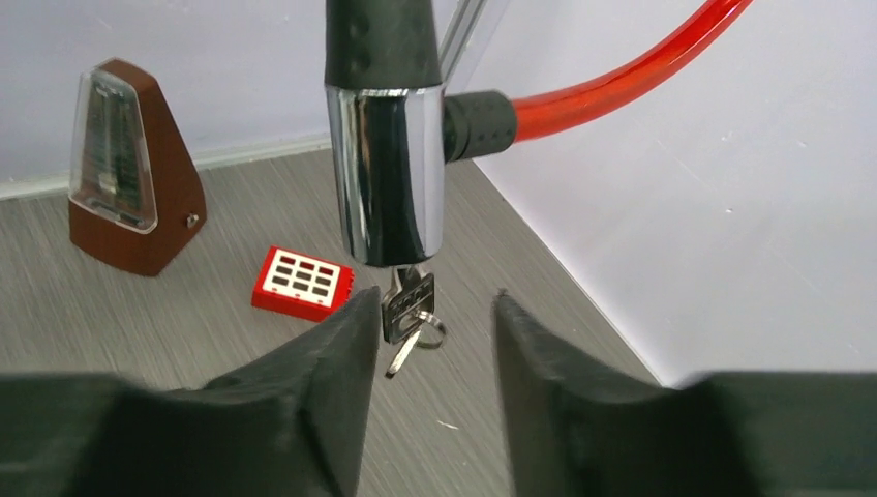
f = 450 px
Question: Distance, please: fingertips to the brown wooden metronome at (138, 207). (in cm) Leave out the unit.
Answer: 39.2

